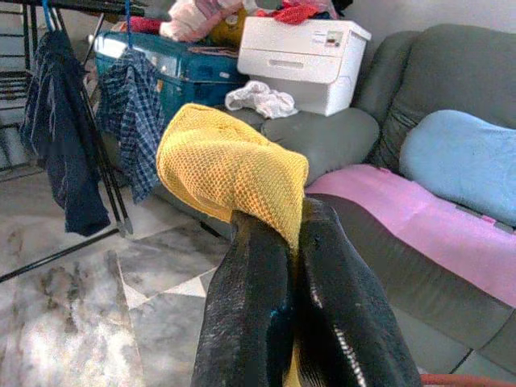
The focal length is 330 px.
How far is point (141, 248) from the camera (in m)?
1.223
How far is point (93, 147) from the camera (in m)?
0.726
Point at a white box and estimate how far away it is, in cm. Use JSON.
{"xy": [303, 52], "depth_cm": 101.2}
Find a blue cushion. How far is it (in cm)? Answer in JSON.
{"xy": [459, 160], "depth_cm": 100.5}
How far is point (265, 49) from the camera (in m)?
1.067
